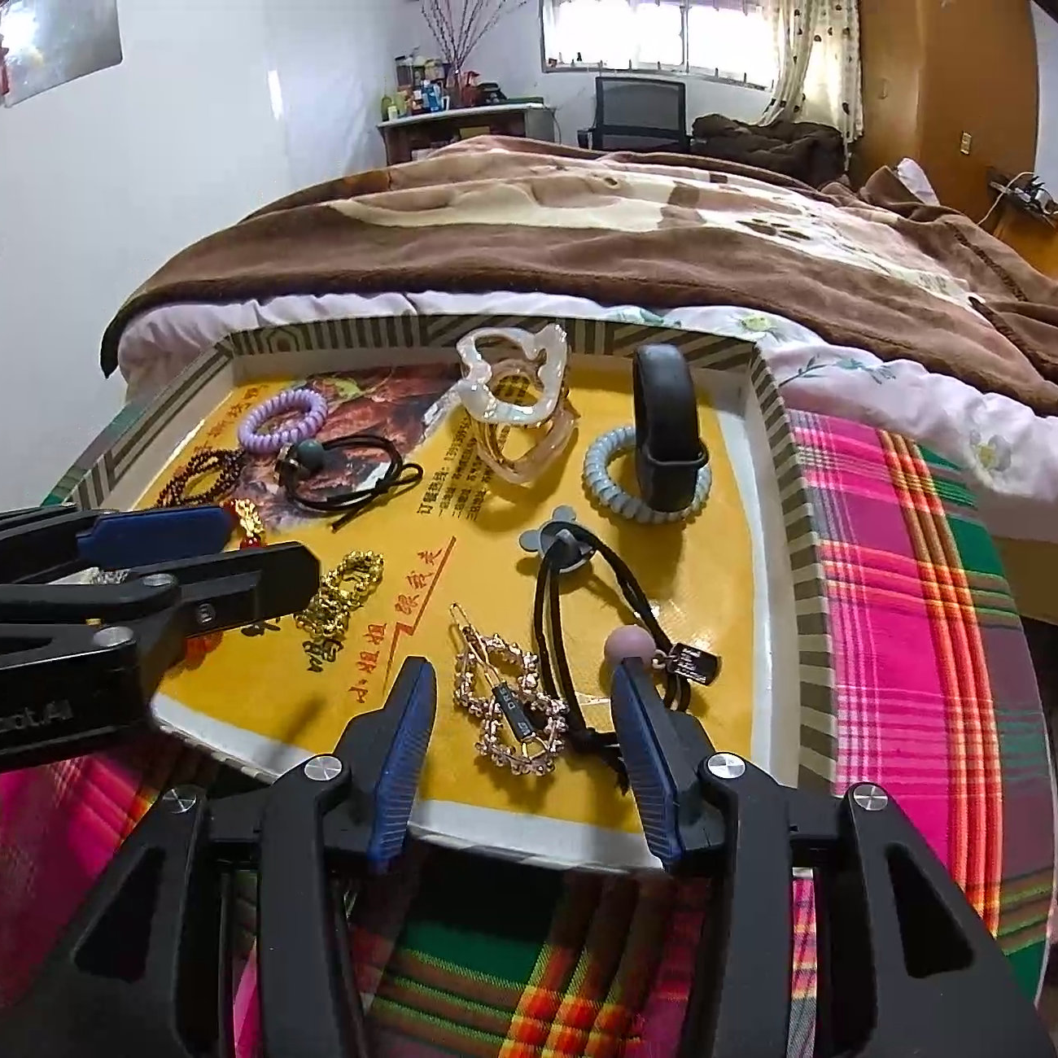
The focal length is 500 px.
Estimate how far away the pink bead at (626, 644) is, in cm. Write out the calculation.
Real size ≈ 1.5 cm
Endpoints: (603, 646), (655, 643)
Size in pixels = √((655 - 603)² + (646 - 643)²) = 52 px
Depth = focal length × real size / size in pixels = 500 × 1.5 / 52 = 14.4 cm
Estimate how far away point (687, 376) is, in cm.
14.8
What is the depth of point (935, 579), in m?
0.160
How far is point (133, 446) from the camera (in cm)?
22.0
